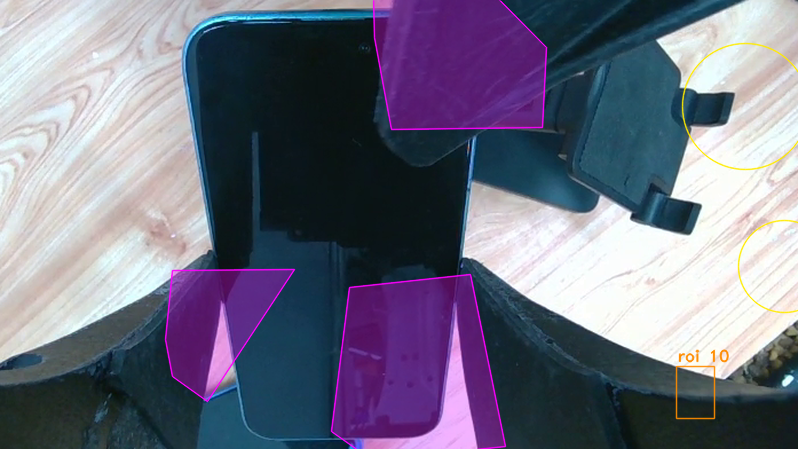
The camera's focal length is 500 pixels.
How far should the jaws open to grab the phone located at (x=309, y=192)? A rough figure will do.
Maybe 0.07 m.

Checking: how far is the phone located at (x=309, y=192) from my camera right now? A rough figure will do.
0.13 m from the camera.

